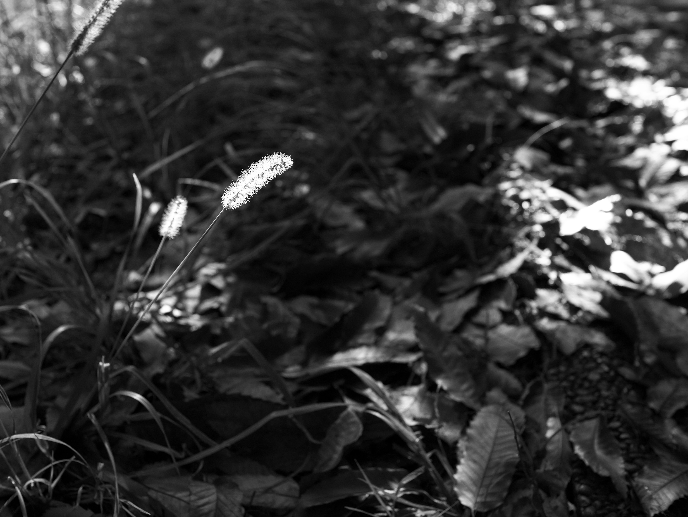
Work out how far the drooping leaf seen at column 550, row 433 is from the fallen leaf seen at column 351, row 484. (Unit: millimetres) 182 mm
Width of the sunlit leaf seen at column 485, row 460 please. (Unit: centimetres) 4.7 cm
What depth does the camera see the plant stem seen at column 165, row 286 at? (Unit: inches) 28.4 in
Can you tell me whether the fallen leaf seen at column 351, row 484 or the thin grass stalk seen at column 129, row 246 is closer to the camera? The fallen leaf
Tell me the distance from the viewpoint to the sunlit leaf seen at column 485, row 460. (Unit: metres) 0.808 m
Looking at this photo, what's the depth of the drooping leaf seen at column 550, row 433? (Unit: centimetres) 84.8 cm
